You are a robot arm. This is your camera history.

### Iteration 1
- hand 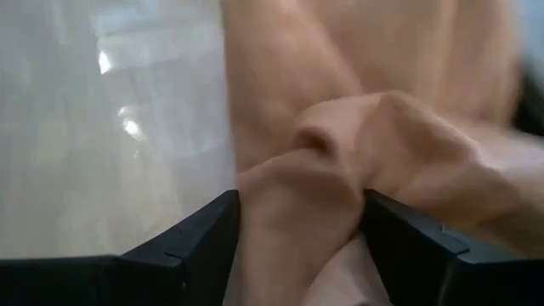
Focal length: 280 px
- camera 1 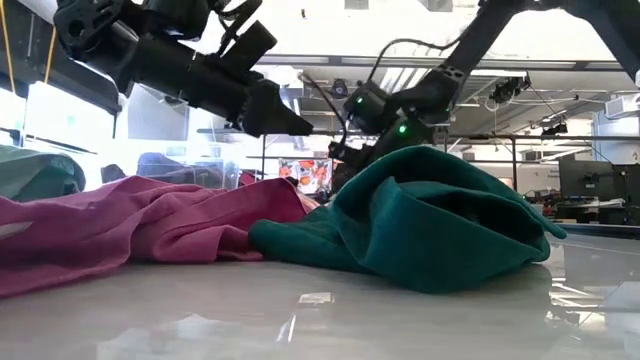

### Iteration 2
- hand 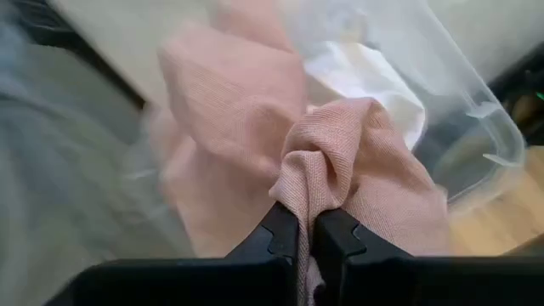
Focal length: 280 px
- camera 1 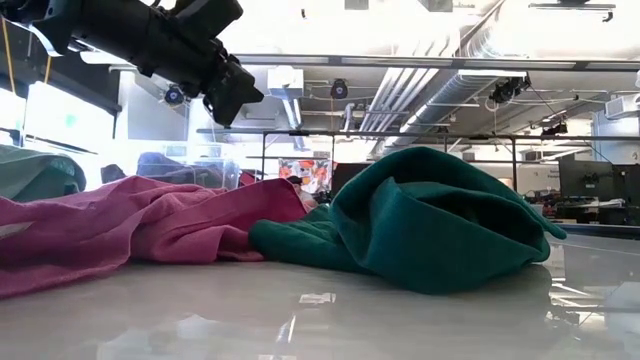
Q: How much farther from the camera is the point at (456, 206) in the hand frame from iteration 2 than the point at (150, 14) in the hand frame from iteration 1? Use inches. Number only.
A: 6.7
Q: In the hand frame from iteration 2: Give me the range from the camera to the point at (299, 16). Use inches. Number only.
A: 12.1
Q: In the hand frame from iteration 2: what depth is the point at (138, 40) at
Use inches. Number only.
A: 14.1
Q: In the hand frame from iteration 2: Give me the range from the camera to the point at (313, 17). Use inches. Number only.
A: 12.0
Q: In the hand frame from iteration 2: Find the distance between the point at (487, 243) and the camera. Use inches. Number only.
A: 13.0
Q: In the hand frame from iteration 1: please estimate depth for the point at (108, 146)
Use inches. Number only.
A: 4.4
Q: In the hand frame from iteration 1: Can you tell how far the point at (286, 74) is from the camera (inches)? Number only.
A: 4.7
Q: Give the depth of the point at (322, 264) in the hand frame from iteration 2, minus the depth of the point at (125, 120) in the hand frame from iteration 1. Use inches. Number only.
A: -1.6
